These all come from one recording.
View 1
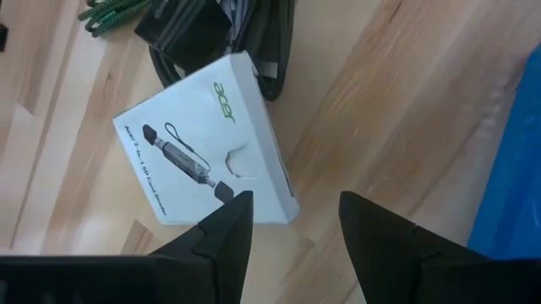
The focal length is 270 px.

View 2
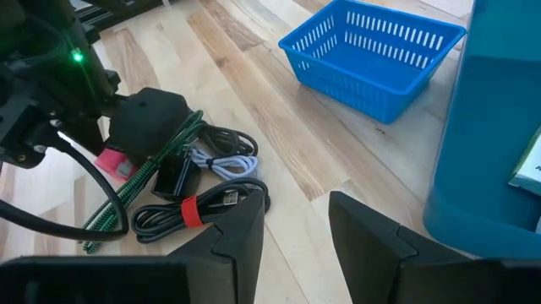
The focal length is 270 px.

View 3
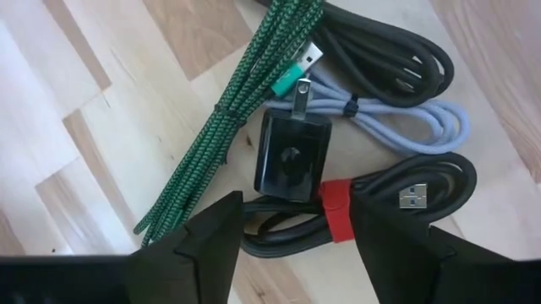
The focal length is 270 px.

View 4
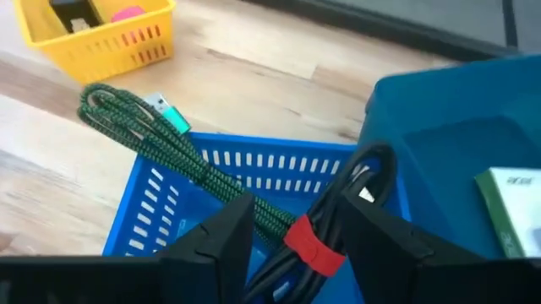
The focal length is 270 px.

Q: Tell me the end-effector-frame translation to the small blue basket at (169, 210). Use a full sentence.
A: For the tool tip to get to the small blue basket at (169, 210), move it 0.08 metres left, 0.04 metres down and 0.06 metres forward.
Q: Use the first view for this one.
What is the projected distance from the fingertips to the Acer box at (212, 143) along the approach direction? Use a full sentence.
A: Counting only the direction the gripper points, the Acer box at (212, 143) is ahead of the jaw tips by 0.04 metres.
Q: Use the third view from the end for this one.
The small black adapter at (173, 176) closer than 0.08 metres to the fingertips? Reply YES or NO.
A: NO.
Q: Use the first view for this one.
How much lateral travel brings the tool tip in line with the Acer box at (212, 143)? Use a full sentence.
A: The side-to-side move that centers the gripper on the Acer box at (212, 143) is 0.04 metres left.
